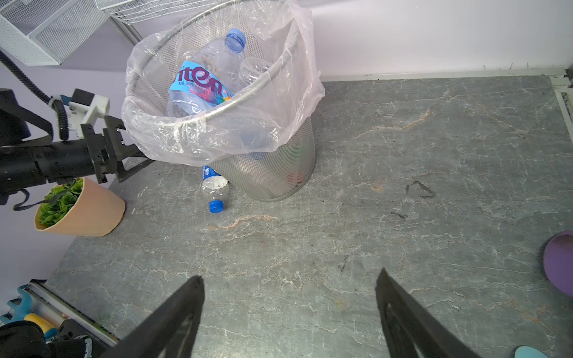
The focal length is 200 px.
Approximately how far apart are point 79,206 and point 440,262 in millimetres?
750

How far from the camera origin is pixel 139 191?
0.60 m

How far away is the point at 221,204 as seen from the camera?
462mm

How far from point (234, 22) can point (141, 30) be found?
0.57m

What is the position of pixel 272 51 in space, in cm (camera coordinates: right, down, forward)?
(-2.8, -19.2, 34.1)

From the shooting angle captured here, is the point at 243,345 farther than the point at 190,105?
Yes

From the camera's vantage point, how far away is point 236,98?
208 millimetres

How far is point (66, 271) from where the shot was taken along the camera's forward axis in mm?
537

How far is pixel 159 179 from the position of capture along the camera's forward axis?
1.964 feet

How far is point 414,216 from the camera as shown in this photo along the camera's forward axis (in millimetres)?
369

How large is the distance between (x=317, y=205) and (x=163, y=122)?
0.31 metres

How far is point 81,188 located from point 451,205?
826mm

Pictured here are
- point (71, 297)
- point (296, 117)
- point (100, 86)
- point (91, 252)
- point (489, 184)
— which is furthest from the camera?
point (100, 86)

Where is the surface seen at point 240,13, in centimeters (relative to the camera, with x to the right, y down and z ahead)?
(-8.4, -25.3, 34.2)

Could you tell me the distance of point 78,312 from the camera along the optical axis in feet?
1.54

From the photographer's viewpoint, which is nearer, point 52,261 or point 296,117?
point 296,117

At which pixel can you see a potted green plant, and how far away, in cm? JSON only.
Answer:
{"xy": [83, 208], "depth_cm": 47.3}

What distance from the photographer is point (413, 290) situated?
1.054 feet
